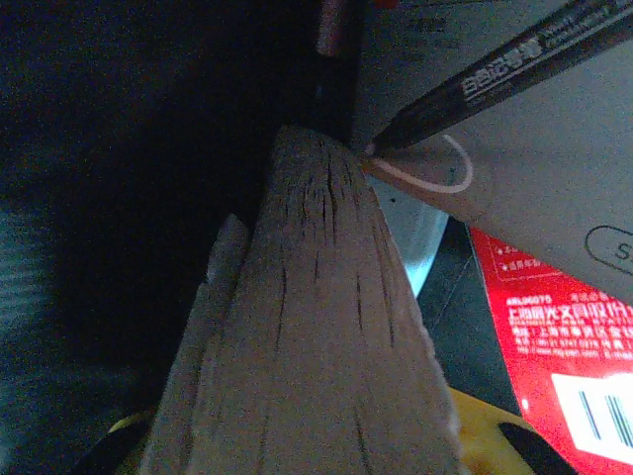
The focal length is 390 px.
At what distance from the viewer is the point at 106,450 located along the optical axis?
0.198 ft

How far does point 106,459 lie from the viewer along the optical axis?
0.058 meters

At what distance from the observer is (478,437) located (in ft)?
0.195

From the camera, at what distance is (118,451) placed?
60 millimetres

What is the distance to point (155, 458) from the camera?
0.177 feet
